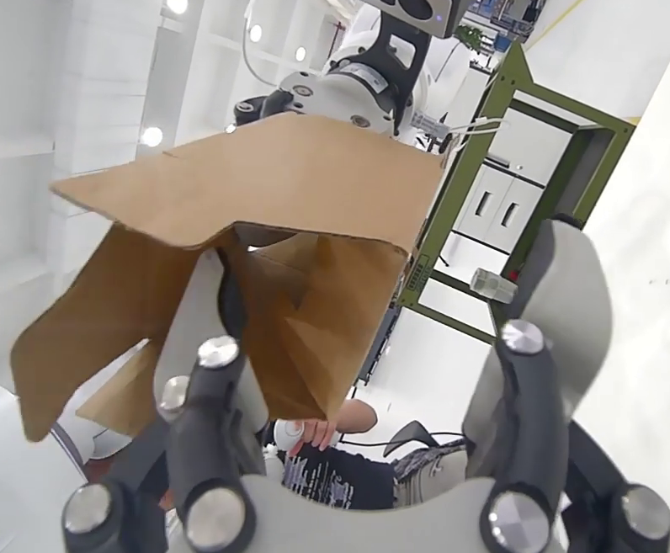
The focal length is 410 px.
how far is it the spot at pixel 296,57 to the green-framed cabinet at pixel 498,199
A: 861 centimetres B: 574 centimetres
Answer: B
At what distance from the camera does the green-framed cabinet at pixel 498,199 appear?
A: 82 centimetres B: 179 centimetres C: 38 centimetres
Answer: B
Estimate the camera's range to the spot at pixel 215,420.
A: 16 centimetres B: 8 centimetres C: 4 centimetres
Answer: B
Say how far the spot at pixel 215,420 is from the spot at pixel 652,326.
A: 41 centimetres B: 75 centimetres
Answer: A
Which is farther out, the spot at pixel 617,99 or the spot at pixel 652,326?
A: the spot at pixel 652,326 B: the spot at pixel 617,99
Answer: B
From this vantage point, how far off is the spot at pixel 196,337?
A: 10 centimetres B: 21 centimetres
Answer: A
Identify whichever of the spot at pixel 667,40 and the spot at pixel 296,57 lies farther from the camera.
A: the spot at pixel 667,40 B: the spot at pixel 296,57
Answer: B
